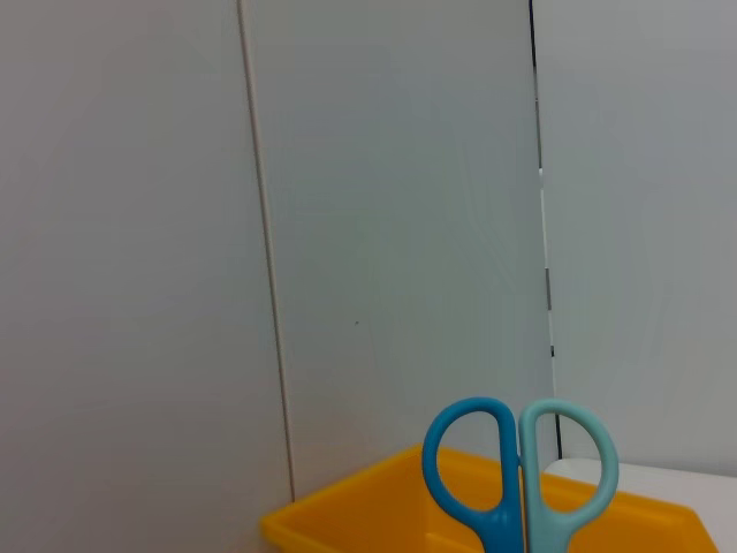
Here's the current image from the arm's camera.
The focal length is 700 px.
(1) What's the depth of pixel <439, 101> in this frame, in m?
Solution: 0.553 m.
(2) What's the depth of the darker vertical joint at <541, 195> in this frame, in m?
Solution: 0.721 m.
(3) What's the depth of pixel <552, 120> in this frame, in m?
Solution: 0.705 m.
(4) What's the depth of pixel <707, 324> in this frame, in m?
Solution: 0.662 m.
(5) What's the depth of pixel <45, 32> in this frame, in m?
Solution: 0.299 m.
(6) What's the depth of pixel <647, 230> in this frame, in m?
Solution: 0.676 m.
